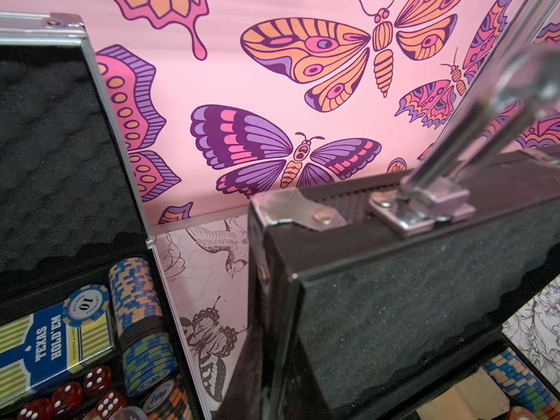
Question: Which is nearer to the camera, would you say: the spot at 121,156 or the spot at 114,216?
Answer: The spot at 121,156, I think.

Question: depth of the spot at 421,372
Answer: It's about 21.5 centimeters away.

Question: Is the spot at 453,212 set back farther from the camera than the spot at 128,20? Reply YES or NO.
Answer: NO.

Question: Find which of the spot at 28,316 and the spot at 60,156 lies farther from the camera.
Answer: It would be the spot at 28,316.

